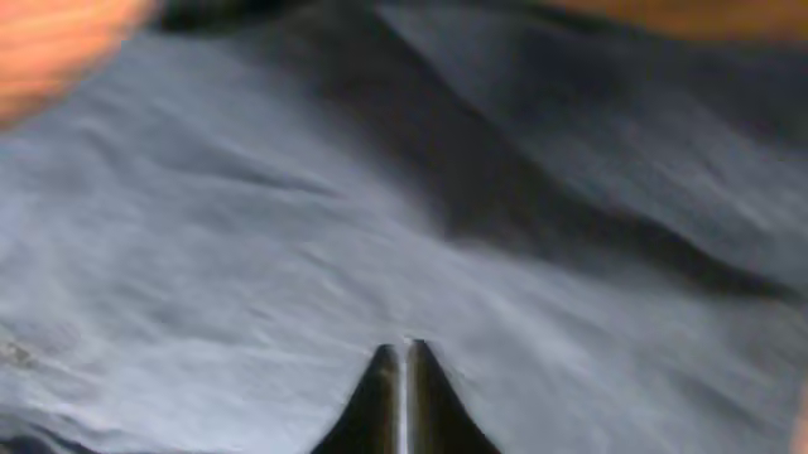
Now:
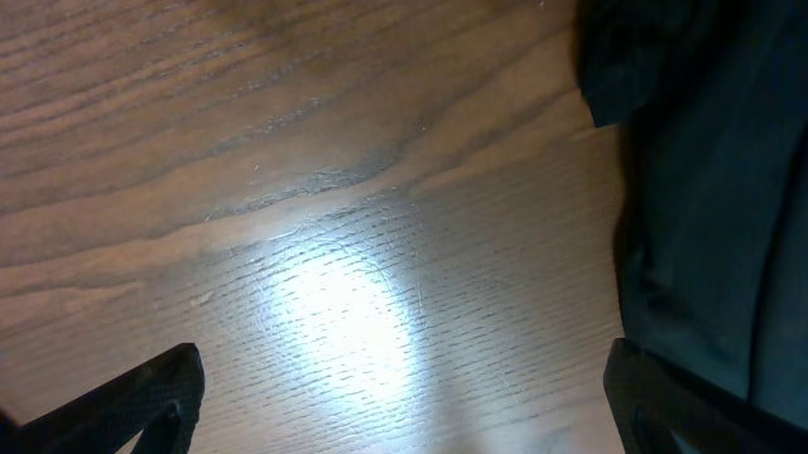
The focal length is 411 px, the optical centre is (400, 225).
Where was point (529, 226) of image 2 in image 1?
out of view
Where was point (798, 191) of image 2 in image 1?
out of view
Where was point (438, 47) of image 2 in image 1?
out of view
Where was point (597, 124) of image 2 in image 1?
out of view
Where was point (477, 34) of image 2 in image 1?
out of view
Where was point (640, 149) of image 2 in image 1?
out of view
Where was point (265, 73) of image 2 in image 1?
out of view
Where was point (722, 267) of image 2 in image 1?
out of view
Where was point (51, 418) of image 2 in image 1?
on the gripper
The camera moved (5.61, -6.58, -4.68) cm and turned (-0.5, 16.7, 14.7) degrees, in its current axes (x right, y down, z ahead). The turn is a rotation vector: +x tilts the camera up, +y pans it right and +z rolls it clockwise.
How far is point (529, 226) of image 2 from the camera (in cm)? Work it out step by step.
In image 1: out of view, so can't triangulate
Depth by eye ≈ 20.4 cm
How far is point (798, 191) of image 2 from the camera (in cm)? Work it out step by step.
In image 1: out of view, so can't triangulate
Depth by eye ≈ 19.1 cm
